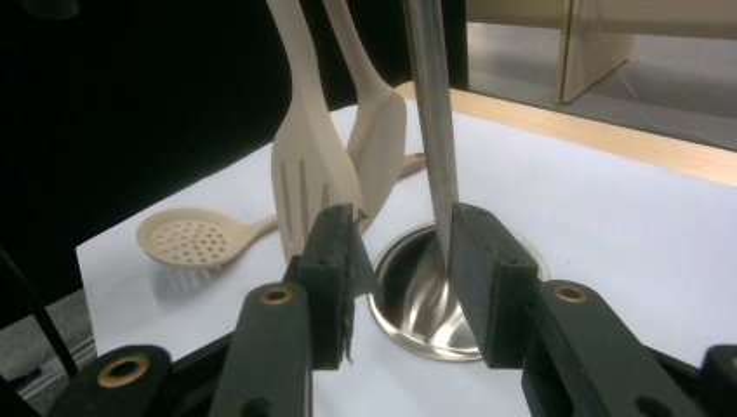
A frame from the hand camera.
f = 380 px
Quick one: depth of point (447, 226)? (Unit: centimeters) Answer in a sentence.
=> From where the picture was taken, point (447, 226) is about 26.9 cm away.
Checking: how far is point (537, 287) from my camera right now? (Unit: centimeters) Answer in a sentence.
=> The range from the camera to point (537, 287) is 7.1 cm.
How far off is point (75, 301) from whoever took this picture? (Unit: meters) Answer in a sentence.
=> Point (75, 301) appears at a camera distance of 1.231 m.
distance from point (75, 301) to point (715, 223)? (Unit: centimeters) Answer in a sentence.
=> The distance of point (75, 301) from point (715, 223) is about 157.7 cm.
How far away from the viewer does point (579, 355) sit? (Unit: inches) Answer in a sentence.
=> From the viewpoint of this photo, point (579, 355) is 2.1 in away.
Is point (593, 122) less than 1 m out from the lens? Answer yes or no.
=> yes
